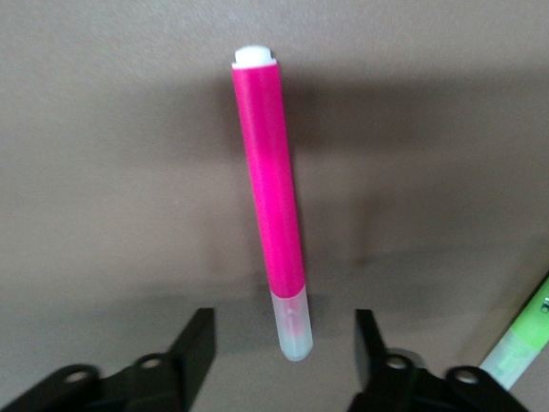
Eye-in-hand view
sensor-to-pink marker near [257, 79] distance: 12 centimeters.
